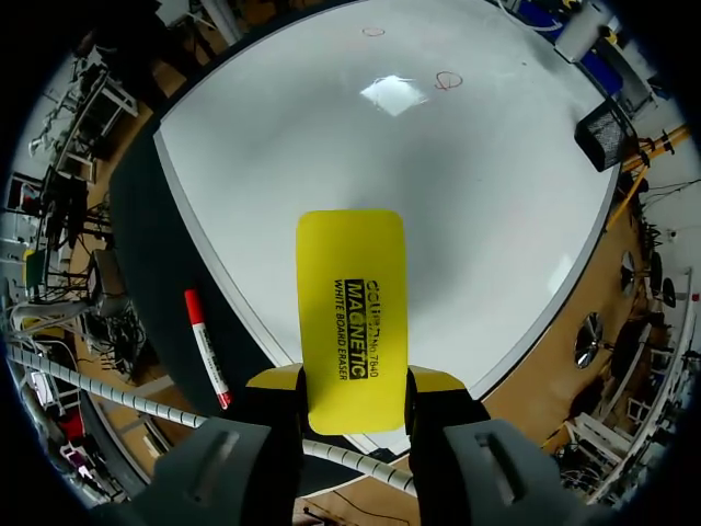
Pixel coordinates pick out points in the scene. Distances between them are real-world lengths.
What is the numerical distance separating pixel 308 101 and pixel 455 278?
0.242 metres

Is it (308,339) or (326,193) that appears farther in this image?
(326,193)

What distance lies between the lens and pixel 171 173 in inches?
8.48

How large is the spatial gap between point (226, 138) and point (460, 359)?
1.135 ft

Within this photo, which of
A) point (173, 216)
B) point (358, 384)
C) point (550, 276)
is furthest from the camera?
point (173, 216)

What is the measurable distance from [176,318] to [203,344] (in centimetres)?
5.8

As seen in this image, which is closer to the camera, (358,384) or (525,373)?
(358,384)

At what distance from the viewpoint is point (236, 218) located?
0.668ft

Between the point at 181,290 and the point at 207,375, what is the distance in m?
0.101

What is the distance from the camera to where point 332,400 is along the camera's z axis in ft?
0.281

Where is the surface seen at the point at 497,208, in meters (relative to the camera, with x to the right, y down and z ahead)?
(0.137, -0.058, 0.188)

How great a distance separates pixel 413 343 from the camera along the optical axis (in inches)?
7.40

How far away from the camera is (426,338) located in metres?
0.187

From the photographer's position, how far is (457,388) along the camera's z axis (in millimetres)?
74

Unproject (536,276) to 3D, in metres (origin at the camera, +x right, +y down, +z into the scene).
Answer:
(0.182, 0.008, 0.182)

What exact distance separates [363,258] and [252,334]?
0.159 meters

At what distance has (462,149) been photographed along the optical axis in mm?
193

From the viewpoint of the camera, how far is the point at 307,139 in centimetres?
20.3

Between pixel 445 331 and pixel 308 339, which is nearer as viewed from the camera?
pixel 308 339

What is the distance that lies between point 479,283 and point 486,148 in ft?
0.467

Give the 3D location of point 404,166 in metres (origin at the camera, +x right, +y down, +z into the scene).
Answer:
(0.045, -0.094, 0.196)

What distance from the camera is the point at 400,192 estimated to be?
0.195 m

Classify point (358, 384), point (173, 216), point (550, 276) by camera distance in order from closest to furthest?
point (358, 384), point (550, 276), point (173, 216)
